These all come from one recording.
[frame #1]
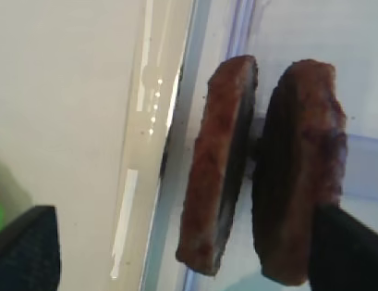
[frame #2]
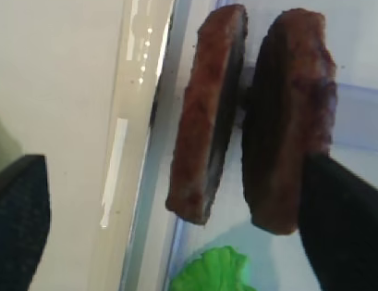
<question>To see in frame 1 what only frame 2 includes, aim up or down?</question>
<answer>Down.</answer>
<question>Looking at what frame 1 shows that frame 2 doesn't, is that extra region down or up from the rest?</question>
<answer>Up.</answer>
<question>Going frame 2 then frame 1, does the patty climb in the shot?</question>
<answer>No.</answer>
